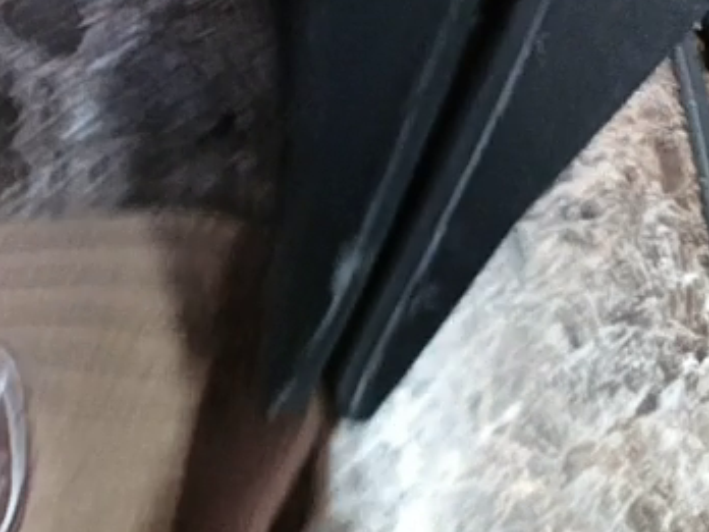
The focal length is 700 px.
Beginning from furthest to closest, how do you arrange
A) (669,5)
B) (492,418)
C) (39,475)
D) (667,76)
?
(667,76)
(492,418)
(39,475)
(669,5)

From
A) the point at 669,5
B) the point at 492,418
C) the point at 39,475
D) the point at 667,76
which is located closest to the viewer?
the point at 669,5

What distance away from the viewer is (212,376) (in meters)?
0.104

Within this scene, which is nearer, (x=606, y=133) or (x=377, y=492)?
(x=377, y=492)

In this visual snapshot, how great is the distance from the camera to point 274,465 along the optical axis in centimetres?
10.3

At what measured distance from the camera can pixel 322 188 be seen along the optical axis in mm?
64

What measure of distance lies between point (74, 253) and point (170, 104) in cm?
2.9

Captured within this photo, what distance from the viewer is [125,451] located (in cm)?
9.8

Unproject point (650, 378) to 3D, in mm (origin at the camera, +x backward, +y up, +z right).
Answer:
(-125, -21, 57)

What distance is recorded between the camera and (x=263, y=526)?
0.101 m

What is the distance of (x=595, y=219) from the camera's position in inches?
5.03

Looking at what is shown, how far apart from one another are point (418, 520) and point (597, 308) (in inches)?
1.98

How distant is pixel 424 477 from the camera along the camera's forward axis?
11.0 centimetres

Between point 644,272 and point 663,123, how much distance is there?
3.4 centimetres

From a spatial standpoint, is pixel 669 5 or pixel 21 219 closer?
pixel 669 5

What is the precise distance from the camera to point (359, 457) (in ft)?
0.352

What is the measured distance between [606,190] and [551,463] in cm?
5.2

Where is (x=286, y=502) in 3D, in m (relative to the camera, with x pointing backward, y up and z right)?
(-0.103, -0.036, -0.010)

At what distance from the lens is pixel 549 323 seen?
12.1cm

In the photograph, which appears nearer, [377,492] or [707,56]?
[377,492]

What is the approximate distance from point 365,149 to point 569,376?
0.247 ft

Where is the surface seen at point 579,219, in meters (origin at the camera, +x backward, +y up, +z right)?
(-0.127, 0.009, 0.042)

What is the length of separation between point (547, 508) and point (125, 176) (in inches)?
3.56
